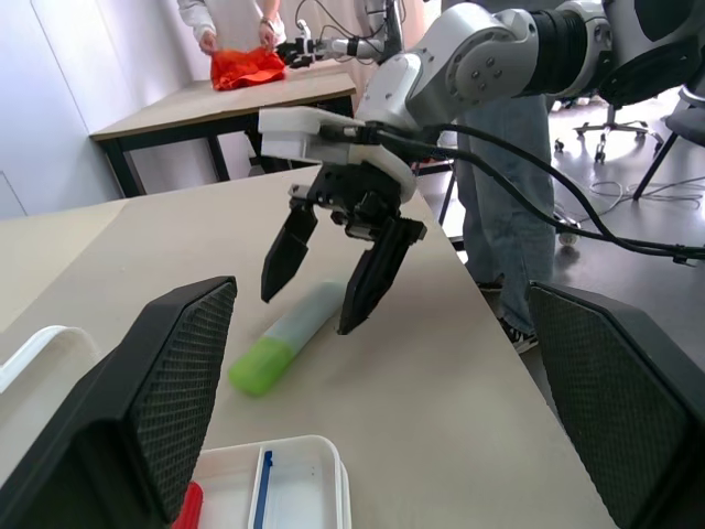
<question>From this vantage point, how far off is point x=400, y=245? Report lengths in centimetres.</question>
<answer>28 cm</answer>
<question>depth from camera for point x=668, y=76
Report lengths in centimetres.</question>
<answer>28 cm</answer>
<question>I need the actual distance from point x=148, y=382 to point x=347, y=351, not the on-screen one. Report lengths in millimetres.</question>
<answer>231 mm</answer>
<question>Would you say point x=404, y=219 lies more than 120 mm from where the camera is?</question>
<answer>yes</answer>
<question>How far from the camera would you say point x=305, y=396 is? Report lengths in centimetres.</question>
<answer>26 cm</answer>
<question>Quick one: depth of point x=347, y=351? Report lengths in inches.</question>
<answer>11 in</answer>
